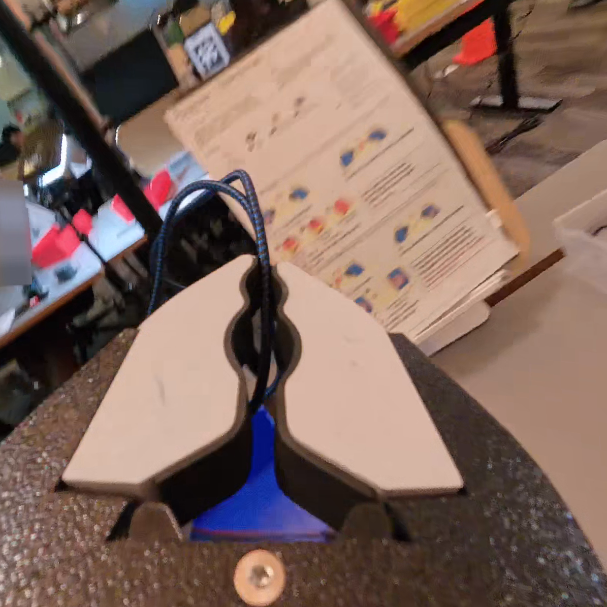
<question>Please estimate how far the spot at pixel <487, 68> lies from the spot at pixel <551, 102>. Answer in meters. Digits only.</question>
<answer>0.96</answer>
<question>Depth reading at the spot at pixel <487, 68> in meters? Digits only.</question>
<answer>3.07</answer>
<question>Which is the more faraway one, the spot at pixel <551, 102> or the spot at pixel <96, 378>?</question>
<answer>spot at pixel <551, 102></answer>
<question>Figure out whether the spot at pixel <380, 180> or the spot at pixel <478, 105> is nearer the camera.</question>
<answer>spot at pixel <380, 180></answer>
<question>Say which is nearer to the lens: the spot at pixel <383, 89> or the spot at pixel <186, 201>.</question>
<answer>spot at pixel <383, 89></answer>
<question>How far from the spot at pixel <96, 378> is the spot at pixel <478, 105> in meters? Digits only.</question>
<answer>3.13</answer>
